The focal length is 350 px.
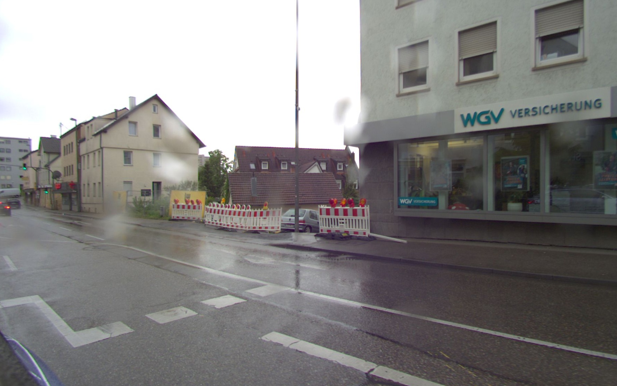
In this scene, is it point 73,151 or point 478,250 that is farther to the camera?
point 73,151

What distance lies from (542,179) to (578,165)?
20.1 ft

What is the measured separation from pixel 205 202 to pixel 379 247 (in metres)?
15.0

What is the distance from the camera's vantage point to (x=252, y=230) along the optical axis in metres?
16.1

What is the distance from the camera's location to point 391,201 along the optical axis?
11.4 m

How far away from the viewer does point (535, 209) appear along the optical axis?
8820mm

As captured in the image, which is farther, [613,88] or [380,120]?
[380,120]

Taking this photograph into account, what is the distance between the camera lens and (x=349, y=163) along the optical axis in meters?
46.4

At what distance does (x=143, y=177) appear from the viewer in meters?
34.9

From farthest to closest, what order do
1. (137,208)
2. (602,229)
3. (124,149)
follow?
(124,149) > (137,208) > (602,229)

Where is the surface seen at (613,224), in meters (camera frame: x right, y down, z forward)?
(7.06, 0.71, 7.93)

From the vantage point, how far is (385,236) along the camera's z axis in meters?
11.5

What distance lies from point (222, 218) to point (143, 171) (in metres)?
20.9

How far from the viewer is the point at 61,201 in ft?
173

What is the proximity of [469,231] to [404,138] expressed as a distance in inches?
128

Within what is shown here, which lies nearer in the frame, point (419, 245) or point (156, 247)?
point (419, 245)

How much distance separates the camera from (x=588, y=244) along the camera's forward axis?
8234 millimetres

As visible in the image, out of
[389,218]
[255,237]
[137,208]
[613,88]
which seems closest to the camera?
[613,88]

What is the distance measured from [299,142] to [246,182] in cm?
1970

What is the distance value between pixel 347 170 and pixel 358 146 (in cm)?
3444

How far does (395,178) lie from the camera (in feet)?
37.3

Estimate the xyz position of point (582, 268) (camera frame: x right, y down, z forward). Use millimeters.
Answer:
(5346, 1431, 6680)

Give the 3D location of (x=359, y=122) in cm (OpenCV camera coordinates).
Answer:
(191, -254, 1285)
